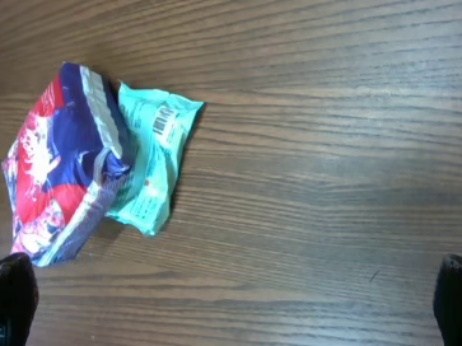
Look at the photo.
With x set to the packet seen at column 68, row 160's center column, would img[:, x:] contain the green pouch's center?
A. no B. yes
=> B. yes
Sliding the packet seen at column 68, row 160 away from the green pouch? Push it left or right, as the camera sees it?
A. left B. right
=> A. left
